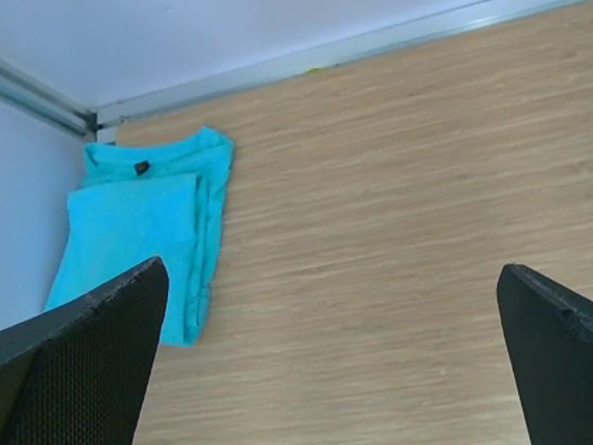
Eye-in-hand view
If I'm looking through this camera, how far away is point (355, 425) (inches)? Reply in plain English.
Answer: The camera sees point (355, 425) at a depth of 19 in.
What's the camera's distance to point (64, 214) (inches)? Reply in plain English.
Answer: From the lens, point (64, 214) is about 27 in away.
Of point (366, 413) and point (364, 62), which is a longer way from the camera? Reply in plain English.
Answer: From the camera's viewpoint, the farther of point (366, 413) and point (364, 62) is point (364, 62).
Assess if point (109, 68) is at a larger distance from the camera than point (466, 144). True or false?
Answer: True.
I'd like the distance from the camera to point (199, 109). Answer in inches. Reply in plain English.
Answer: The distance from the camera to point (199, 109) comes out to 25 in.
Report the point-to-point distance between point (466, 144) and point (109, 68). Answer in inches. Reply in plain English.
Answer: The actual distance between point (466, 144) and point (109, 68) is close to 16 in.
